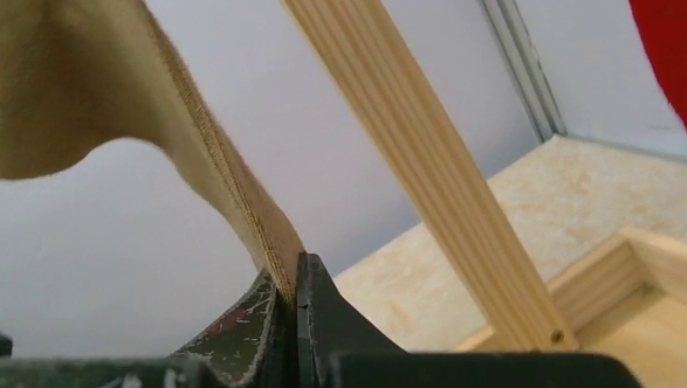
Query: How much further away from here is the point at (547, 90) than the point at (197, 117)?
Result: 58.8 cm
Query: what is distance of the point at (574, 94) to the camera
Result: 68.0 cm
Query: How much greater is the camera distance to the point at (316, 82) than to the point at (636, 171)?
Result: 10.6 cm
